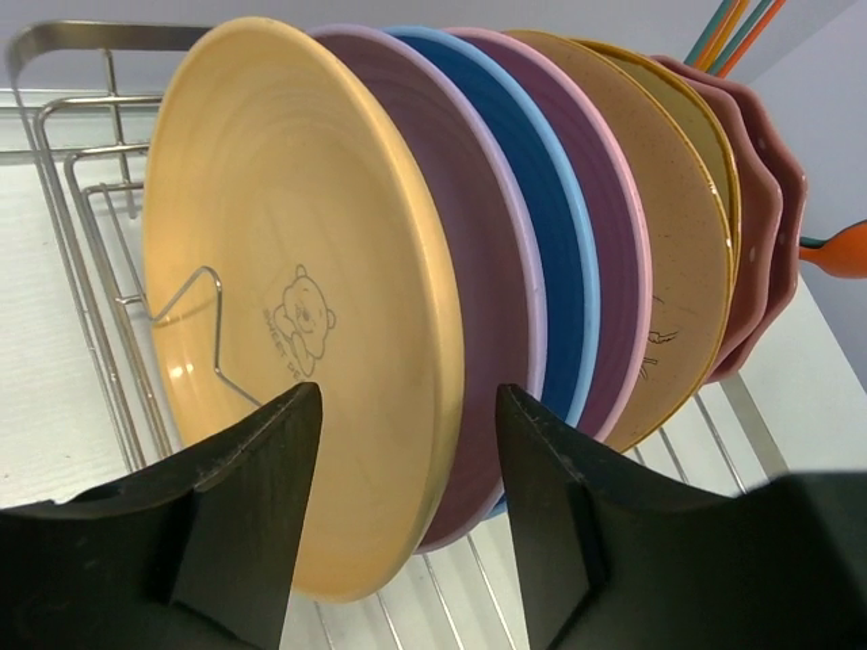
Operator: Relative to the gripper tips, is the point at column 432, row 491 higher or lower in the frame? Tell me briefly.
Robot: The point at column 432, row 491 is lower in the frame.
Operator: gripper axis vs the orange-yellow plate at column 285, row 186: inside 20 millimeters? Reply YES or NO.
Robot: NO.
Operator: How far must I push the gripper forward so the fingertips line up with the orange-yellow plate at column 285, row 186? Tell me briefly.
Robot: About 73 millimeters.
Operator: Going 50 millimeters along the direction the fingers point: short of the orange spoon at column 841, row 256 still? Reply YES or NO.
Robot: YES.
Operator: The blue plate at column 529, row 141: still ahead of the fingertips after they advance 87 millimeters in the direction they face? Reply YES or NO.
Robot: NO.
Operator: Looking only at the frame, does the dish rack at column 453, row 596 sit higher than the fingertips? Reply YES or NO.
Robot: NO.
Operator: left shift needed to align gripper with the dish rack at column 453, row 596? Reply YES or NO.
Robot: NO.
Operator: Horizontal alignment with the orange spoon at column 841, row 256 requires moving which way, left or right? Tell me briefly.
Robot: From what I can see, right.
